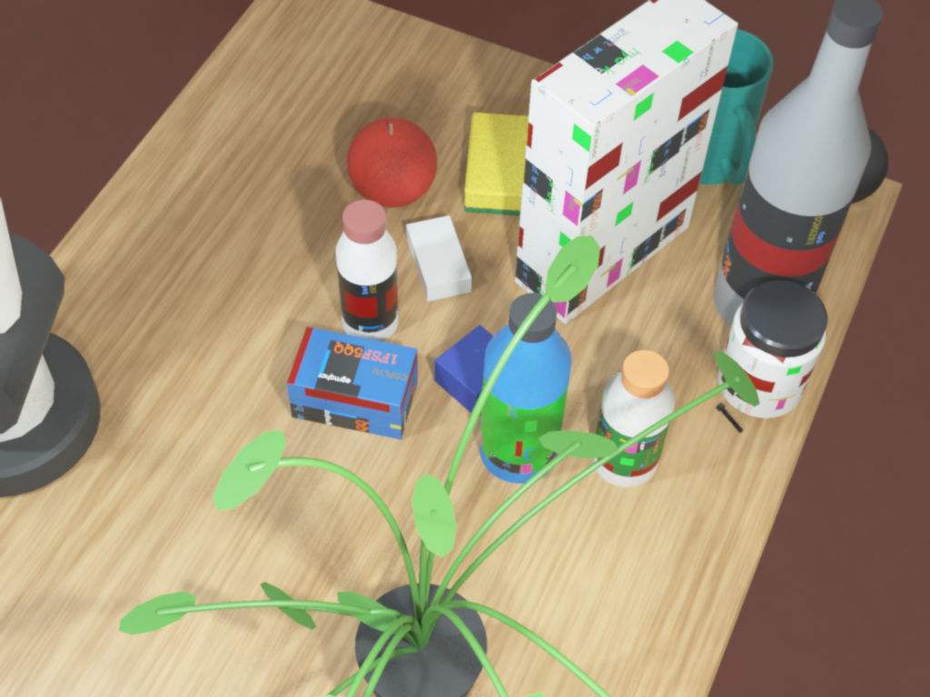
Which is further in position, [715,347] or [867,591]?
[867,591]

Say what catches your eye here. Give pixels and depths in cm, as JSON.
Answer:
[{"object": "bottle", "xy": [524, 393], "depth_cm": 91.6}, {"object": "box", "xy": [353, 382], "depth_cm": 100.4}]

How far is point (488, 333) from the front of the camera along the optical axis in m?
1.051

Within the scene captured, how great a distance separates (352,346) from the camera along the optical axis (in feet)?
3.351

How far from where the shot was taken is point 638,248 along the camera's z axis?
110.3 cm

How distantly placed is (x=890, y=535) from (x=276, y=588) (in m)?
1.411

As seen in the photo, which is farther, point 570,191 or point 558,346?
point 570,191

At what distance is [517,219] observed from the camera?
1.153 metres

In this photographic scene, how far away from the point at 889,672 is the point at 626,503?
3.519 feet

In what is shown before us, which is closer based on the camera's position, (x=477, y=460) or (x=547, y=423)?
(x=547, y=423)

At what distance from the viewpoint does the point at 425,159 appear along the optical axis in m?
1.117

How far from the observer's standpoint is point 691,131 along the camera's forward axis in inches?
40.52

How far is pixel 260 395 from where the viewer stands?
3.455 ft

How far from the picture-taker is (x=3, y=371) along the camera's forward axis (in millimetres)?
892

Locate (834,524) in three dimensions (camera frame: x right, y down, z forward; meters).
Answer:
(0.535, 0.255, 2.043)

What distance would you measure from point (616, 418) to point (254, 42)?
0.532m

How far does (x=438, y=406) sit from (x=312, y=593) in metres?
0.173

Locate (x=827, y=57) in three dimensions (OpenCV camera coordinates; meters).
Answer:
(0.228, -0.183, 0.885)
